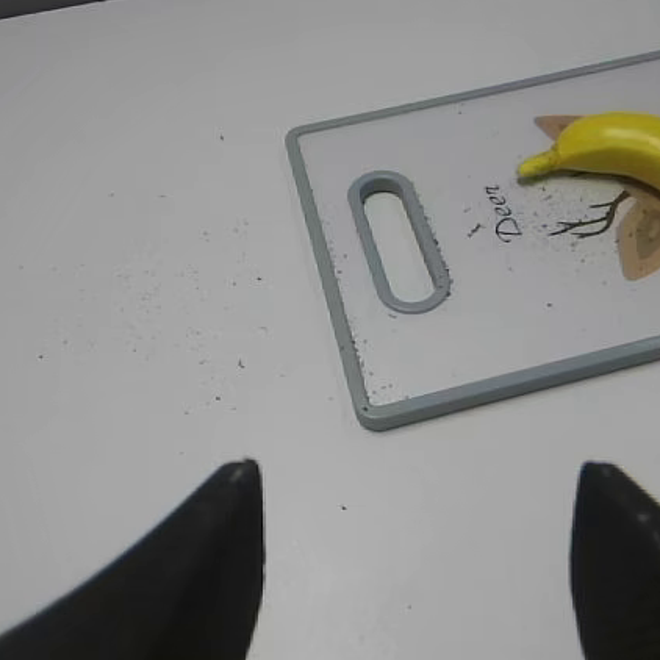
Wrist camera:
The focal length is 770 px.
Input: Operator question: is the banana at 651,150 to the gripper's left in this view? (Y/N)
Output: N.
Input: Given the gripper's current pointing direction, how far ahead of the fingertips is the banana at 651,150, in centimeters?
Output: Approximately 33.1cm.
